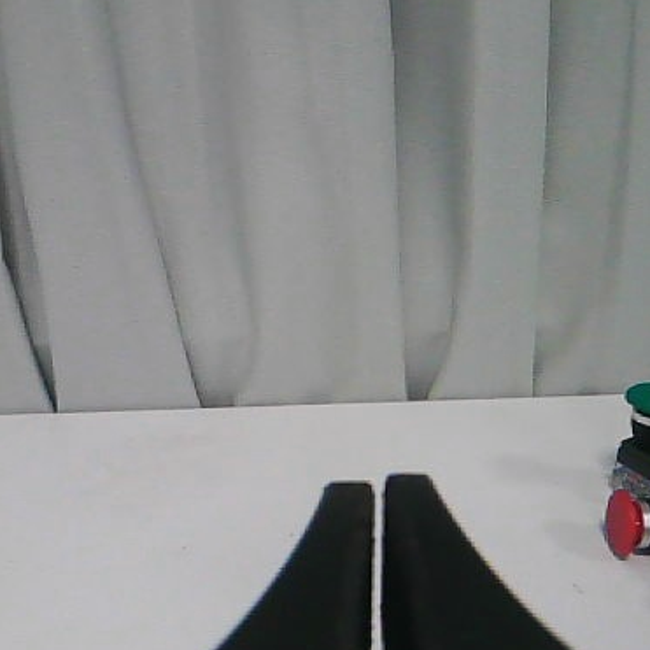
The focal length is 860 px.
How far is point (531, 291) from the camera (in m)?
0.669
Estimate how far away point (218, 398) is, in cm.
71.8
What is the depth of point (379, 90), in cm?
59.9
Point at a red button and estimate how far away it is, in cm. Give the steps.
Pixel: (622, 514)
Edges: (624, 491), (624, 556)
Size in the image = 556 - 491 = 65 px
True size ≈ 3.7 cm
Distance from the camera = focal length · true size / size in the image = 860 · 3.7 / 65 = 49.0 cm
